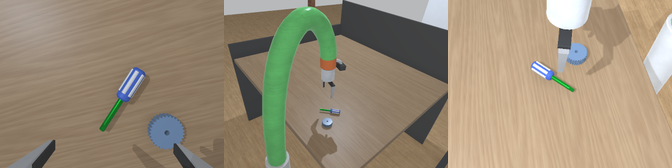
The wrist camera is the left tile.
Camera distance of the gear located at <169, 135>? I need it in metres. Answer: The gear located at <169, 135> sits about 0.241 metres away.
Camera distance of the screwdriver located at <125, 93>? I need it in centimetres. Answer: The depth is 23.3 centimetres.
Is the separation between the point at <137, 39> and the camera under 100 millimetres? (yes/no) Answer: no
